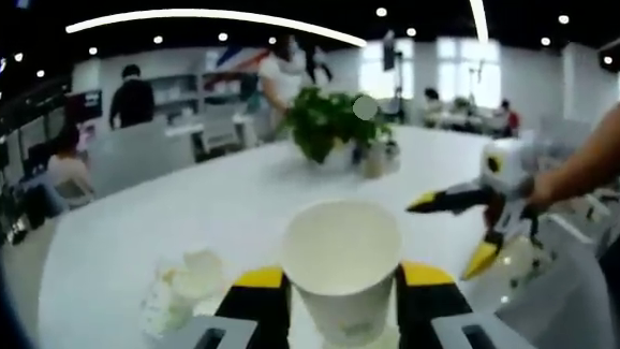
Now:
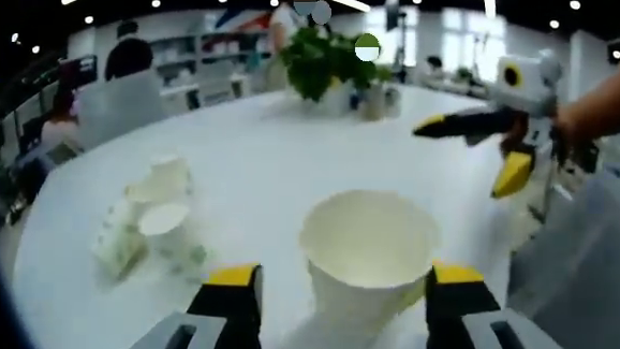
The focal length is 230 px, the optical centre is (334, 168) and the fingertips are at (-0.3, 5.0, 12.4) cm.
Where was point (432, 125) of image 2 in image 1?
[423, 204]
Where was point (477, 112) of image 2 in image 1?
[464, 189]
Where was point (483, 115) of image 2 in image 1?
[469, 192]
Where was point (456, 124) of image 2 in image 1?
[444, 201]
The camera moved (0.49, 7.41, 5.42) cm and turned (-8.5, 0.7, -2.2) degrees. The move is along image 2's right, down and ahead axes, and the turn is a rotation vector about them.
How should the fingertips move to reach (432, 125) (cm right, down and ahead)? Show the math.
Same point in image 1: (423, 204)
Lens distortion: too large to triangulate
Depth by eye ≈ 27.4 cm
Right of the camera ≈ 12.7 cm
Down from the camera ≈ -5.6 cm
Offset = (right, down, depth) - fingertips = (12.7, -5.6, 27.4) - (-0.3, 5.0, 12.4) = (13.0, -10.6, 15.0) cm
Between the fingers? no
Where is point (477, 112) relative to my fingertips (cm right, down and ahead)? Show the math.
Same point in image 1: (464, 189)
Lens distortion: too large to triangulate
Depth by eye ≈ 25.2 cm
Right of the camera ≈ 18.8 cm
Down from the camera ≈ -7.3 cm
Offset = (right, down, depth) - fingertips = (18.8, -7.3, 25.2) - (-0.3, 5.0, 12.4) = (19.1, -12.3, 12.8) cm
Between the fingers? no
